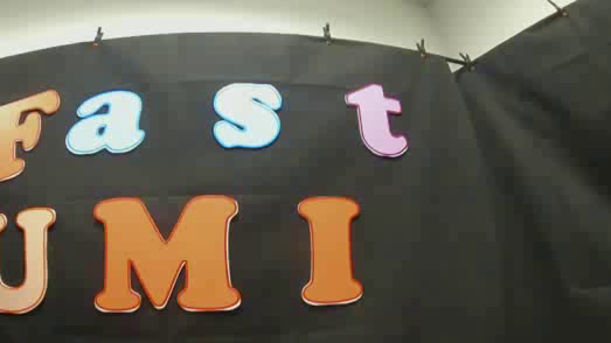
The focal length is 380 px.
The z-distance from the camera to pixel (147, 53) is 47.0 inches.
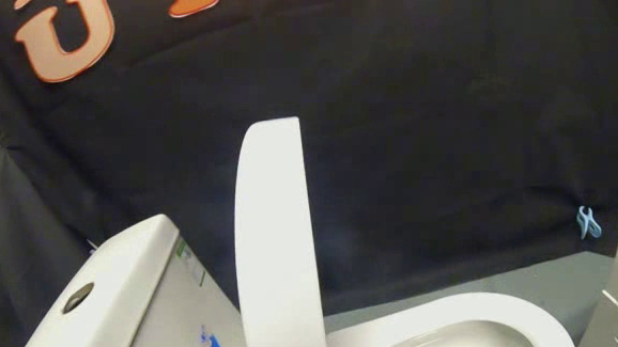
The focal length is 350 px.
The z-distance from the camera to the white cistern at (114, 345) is 9.0 inches.
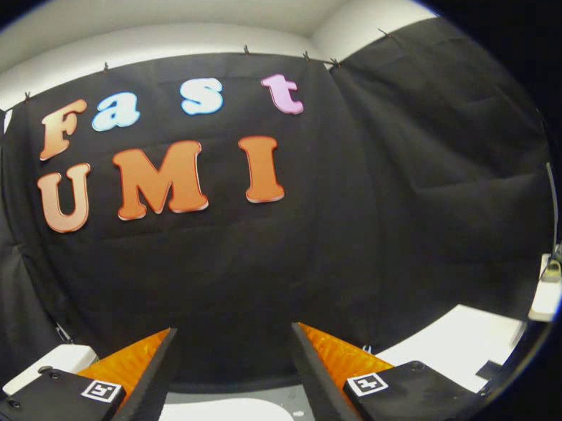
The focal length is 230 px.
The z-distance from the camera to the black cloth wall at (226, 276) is 35.5 inches.
